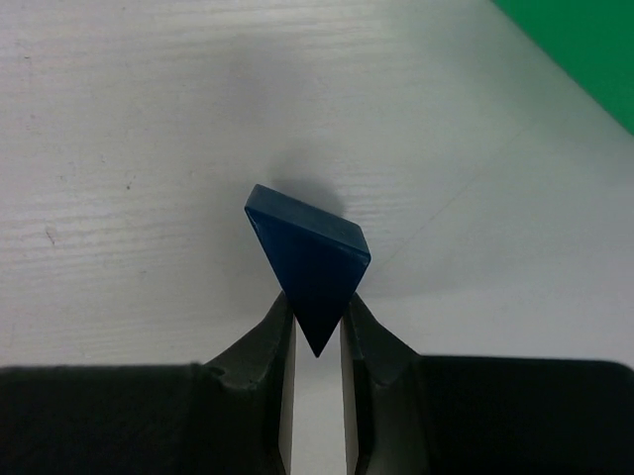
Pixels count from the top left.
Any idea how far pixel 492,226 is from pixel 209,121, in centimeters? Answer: 11.8 centimeters
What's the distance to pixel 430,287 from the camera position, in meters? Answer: 0.169 meters
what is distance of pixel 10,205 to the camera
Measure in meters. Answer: 0.130 meters
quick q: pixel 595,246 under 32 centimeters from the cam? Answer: Yes
